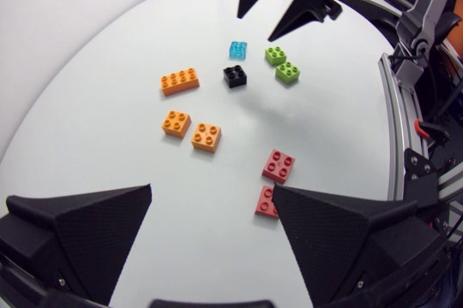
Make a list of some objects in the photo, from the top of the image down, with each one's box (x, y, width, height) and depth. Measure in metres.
1. translucent blue toy brick: [229, 41, 18, 19], 0.343 m
2. green toy brick: [265, 46, 21, 20], 0.320 m
3. green toy brick: [275, 62, 25, 22], 0.293 m
4. black toy brick: [224, 65, 23, 23], 0.304 m
5. orange toy brick: [160, 68, 40, 28], 0.311 m
6. orange toy brick: [162, 110, 29, 29], 0.270 m
7. orange toy brick: [191, 123, 30, 29], 0.253 m
8. red toy brick: [262, 150, 33, 34], 0.223 m
9. orange toy brick: [255, 186, 24, 32], 0.202 m

